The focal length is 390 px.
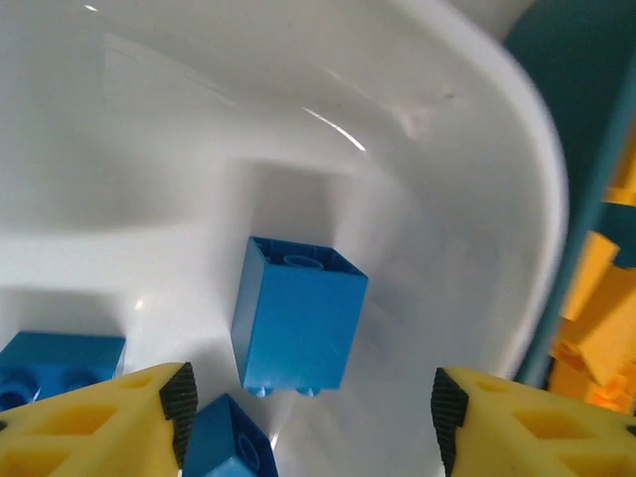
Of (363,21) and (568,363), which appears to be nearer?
(363,21)

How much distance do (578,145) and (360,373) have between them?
96 mm

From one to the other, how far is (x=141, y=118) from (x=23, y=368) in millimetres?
77

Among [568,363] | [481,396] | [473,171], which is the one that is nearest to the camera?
[481,396]

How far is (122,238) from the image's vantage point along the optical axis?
0.401ft

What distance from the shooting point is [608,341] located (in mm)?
152

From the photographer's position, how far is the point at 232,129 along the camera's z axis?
0.397 ft

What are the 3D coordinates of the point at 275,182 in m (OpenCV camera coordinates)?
(-0.012, -0.020, 0.130)

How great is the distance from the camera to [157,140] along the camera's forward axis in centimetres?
11.7

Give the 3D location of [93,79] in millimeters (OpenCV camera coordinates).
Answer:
(-60, -45, 107)

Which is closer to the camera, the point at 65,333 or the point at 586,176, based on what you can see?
the point at 586,176

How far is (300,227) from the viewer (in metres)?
0.137

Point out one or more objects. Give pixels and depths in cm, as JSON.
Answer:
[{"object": "blue brick", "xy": [298, 318], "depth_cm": 11.4}]

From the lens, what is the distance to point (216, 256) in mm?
132

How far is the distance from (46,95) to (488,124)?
113 mm

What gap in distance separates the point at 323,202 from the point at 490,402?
0.273ft

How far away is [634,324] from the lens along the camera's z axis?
15.4 cm

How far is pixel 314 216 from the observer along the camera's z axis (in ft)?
0.449
